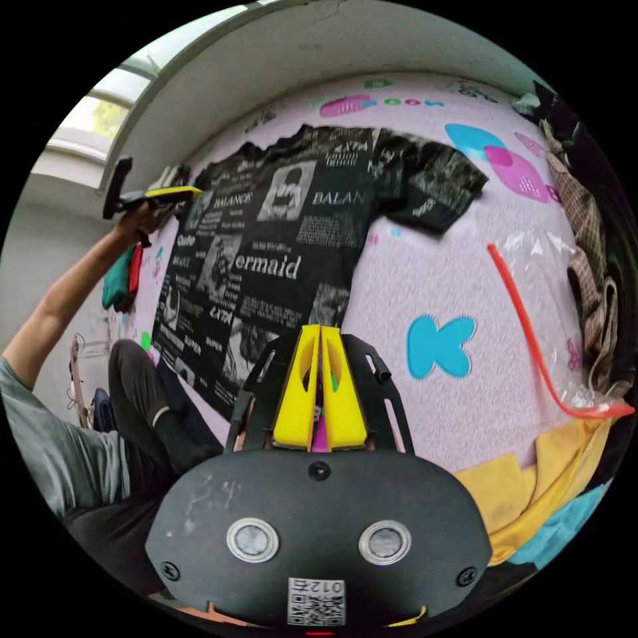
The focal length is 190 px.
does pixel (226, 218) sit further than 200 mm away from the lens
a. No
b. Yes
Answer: b
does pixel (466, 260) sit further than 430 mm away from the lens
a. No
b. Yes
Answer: a
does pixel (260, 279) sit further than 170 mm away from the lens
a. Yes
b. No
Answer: a
